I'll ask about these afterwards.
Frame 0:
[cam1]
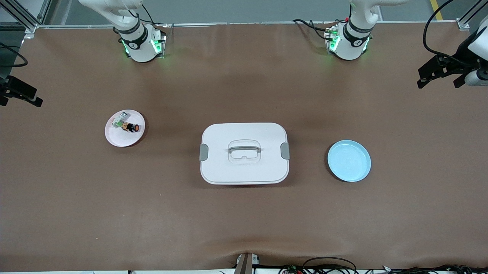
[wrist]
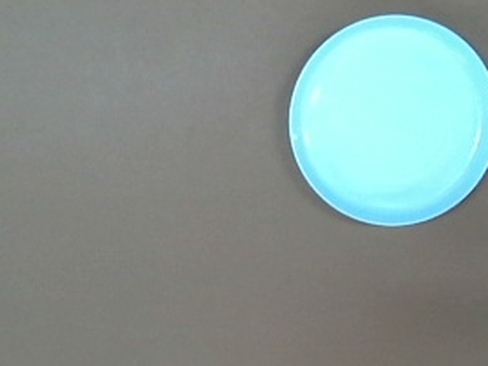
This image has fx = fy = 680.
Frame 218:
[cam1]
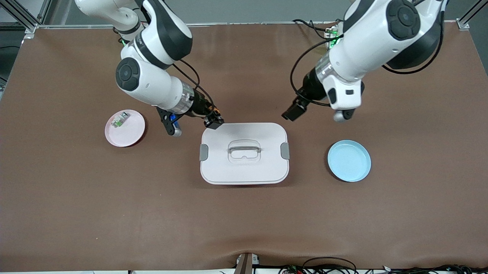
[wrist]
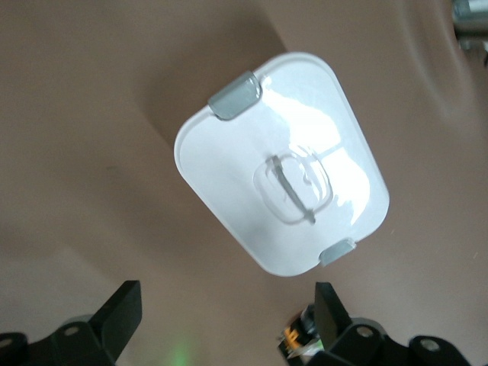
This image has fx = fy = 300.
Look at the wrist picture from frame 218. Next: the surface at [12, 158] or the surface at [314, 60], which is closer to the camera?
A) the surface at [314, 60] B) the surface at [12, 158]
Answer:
A
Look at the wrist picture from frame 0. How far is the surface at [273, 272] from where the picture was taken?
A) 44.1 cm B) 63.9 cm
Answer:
B
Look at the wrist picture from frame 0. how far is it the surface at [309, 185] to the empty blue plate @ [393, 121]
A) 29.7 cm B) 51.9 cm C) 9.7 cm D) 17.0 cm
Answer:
C
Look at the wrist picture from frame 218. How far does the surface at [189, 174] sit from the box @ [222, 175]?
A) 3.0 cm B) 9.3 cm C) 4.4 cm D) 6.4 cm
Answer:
C
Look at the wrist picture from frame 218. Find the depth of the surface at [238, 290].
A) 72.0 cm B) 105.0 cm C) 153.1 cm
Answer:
A
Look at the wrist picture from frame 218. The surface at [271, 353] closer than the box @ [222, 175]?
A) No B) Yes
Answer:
A
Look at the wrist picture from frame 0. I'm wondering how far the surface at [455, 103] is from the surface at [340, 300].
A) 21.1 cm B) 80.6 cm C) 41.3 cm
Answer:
A
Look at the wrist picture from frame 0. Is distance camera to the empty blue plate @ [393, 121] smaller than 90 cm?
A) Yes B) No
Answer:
A
